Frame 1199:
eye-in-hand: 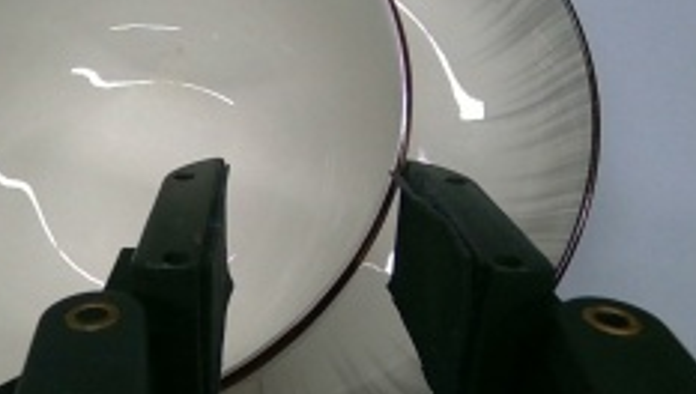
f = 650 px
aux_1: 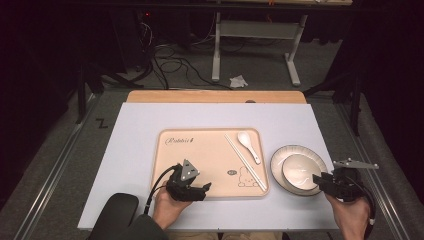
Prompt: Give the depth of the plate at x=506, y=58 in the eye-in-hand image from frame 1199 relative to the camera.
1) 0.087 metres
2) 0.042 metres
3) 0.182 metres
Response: 3

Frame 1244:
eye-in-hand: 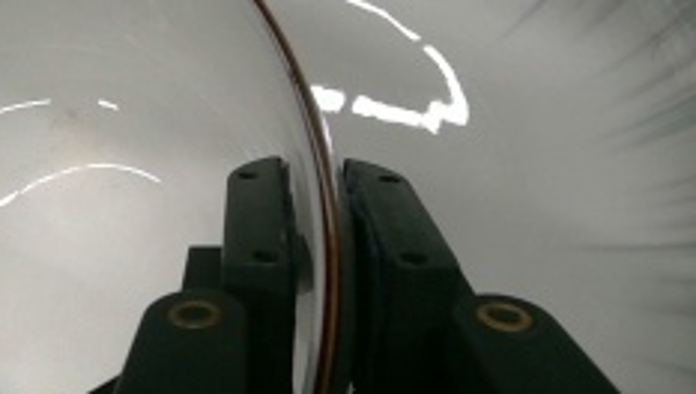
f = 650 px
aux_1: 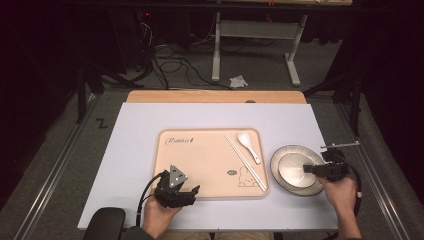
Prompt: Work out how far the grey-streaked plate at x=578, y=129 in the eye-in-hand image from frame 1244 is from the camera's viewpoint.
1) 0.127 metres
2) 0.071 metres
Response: 1

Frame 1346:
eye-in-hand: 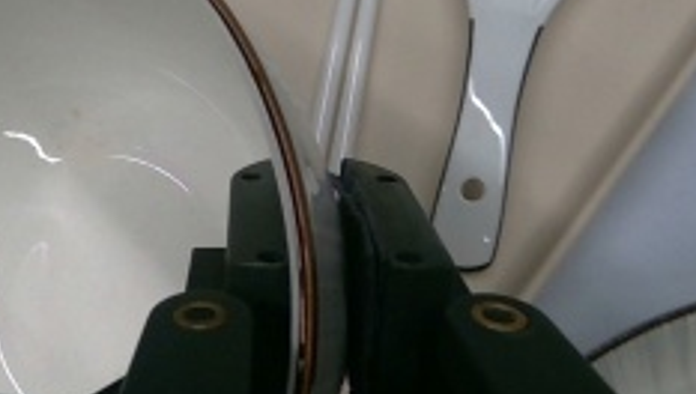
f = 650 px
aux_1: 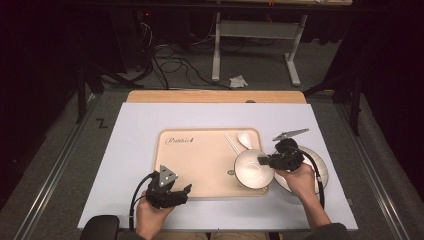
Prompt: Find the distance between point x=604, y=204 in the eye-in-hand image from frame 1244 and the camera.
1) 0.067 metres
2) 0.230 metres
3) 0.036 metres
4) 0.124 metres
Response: 4

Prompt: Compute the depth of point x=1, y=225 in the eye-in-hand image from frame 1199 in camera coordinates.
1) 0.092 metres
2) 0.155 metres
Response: 2

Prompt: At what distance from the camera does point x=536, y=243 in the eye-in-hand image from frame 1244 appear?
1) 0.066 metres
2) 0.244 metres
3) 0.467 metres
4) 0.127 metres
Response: 4

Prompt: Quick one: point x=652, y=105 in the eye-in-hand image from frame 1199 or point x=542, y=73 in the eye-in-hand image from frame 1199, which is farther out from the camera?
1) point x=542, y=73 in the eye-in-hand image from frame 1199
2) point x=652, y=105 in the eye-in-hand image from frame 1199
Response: 2

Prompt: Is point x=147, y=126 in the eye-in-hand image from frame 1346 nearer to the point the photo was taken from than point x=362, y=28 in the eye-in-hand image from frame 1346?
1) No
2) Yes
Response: 2

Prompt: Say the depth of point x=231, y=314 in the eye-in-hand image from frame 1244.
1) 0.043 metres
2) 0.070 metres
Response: 2

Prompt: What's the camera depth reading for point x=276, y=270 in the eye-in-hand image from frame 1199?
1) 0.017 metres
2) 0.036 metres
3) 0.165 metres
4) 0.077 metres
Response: 3

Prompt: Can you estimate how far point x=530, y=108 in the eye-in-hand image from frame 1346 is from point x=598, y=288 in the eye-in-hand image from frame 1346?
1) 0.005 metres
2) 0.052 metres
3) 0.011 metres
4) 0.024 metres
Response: 2

